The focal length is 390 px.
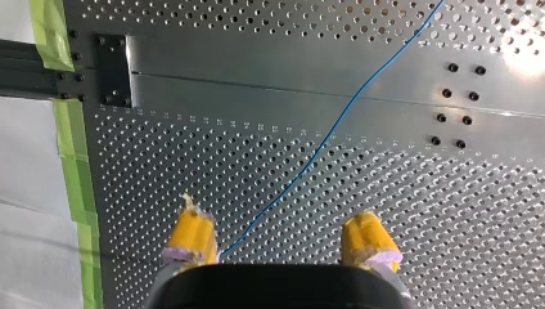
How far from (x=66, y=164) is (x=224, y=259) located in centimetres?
29.6

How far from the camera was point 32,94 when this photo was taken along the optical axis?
0.589 metres

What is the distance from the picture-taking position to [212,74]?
51.7cm

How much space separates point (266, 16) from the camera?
47.5 cm

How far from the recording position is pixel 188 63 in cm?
51.9

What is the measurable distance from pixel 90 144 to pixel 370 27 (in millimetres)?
442

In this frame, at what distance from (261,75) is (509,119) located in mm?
305

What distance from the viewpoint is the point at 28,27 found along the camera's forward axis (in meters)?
0.542

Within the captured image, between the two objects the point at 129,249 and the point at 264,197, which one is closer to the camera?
the point at 264,197

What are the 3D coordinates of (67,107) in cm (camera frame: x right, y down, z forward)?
(-30.9, -8.6, 58.2)

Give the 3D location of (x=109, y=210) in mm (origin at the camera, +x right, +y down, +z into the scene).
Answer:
(-271, 74, 641)

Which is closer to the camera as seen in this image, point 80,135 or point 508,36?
point 508,36

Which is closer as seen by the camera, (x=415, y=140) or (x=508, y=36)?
(x=508, y=36)

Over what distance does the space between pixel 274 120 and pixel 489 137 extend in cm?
26.7

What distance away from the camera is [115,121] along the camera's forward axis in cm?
57.5

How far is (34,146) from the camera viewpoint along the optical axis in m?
0.623

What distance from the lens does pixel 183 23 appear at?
0.501 metres

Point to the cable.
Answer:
(333, 128)
